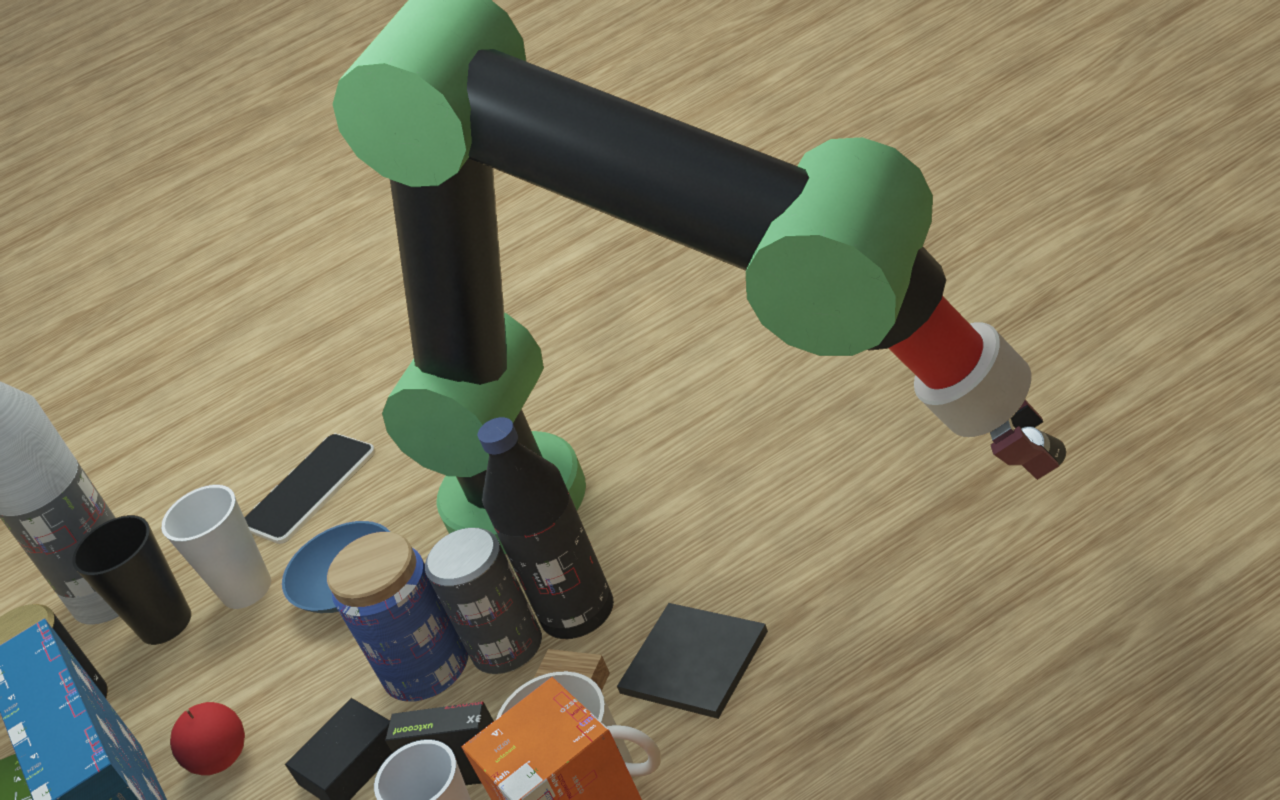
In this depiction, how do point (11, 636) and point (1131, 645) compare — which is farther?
point (11, 636)

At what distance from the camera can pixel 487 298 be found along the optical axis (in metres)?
1.354

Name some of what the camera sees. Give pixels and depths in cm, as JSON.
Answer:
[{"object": "cup", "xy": [220, 546], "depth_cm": 150.0}, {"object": "can", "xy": [483, 600], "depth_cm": 133.1}]

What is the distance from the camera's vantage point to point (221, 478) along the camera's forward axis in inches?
68.20

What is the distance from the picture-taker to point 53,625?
4.748 ft

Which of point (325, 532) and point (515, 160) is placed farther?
point (325, 532)

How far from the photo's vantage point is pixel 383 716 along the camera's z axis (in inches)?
53.14

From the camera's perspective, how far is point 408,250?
1.313 m

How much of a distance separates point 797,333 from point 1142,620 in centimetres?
36.5

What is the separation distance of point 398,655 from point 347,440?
1.346ft

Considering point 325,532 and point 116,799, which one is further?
point 325,532

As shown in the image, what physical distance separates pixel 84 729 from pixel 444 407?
0.395 meters

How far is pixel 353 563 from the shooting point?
1342mm

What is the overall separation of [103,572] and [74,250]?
91.5 centimetres

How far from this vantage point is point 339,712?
136.7 cm

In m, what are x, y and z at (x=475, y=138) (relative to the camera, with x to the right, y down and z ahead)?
(-0.122, -0.195, 1.191)

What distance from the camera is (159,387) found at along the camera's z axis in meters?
1.911

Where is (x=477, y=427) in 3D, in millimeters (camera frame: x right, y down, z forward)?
(-143, 24, 1404)
